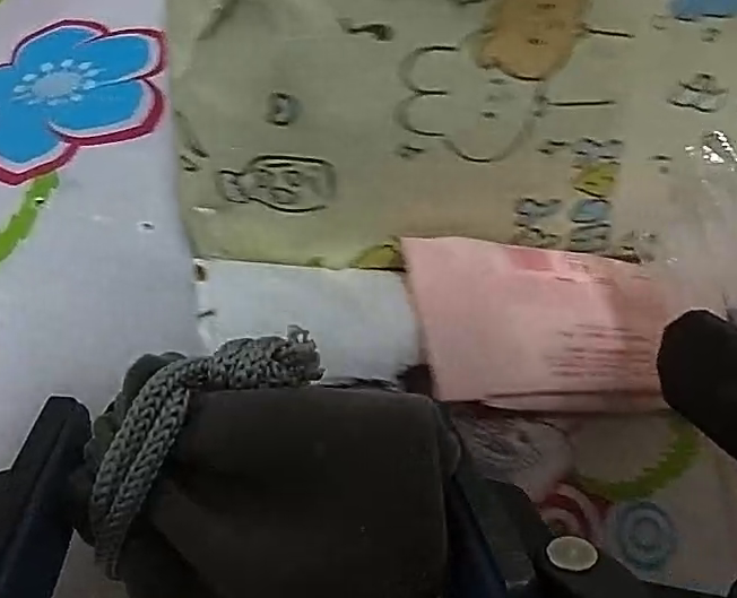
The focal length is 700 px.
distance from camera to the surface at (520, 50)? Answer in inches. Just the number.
4.6
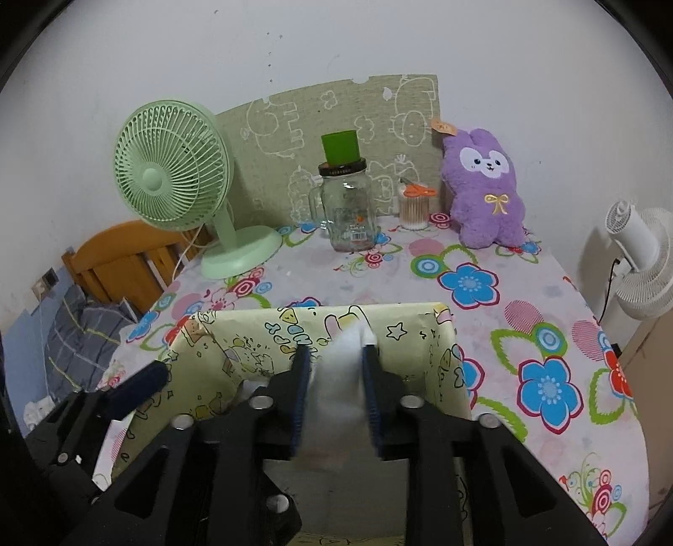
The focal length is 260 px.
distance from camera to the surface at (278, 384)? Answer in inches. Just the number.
3.5
